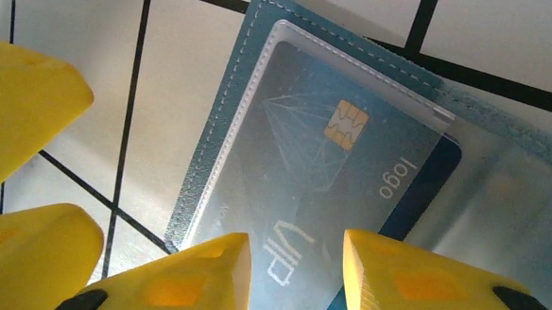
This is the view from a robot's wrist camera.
Q: The blue credit card seen at (x=323, y=159) — depth?
A: It's 10 cm away.
